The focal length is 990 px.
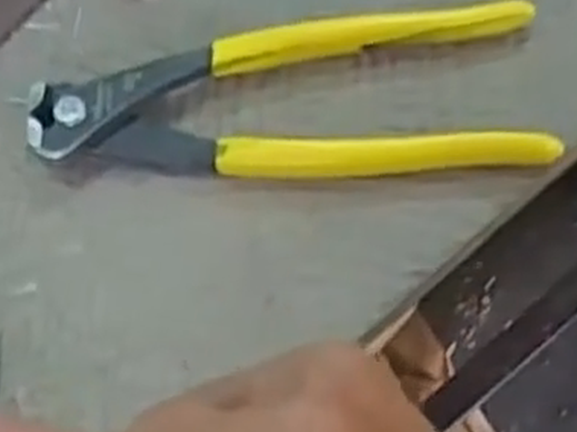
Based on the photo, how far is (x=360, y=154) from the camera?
0.310 metres

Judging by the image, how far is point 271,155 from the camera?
0.311 m

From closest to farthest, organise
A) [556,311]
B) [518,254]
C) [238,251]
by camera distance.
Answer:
[238,251] < [556,311] < [518,254]

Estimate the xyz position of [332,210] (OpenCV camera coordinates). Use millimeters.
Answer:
(14, -2, 309)

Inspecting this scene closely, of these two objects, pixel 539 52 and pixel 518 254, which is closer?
pixel 539 52

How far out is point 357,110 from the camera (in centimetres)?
32.6

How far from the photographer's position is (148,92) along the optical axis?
320 mm

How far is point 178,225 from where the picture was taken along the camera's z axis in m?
0.312

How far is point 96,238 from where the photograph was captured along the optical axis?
1.025 feet

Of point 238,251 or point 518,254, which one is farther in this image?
point 518,254

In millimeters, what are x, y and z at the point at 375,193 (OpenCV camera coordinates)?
(27, -7, 310)

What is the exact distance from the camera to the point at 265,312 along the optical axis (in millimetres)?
299

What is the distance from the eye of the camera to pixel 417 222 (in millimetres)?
306

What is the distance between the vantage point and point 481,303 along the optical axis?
1155 mm

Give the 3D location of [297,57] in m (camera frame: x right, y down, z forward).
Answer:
(0.003, -0.052, 0.323)

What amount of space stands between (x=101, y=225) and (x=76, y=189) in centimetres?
1.6

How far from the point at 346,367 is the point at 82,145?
18.2 cm

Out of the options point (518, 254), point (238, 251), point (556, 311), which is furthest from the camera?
point (518, 254)

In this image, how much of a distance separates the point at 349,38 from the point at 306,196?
5.4cm

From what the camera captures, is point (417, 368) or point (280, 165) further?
point (417, 368)

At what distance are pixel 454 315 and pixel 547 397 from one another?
136mm

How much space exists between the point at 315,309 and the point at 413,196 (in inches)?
1.86

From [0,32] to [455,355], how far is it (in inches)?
33.59
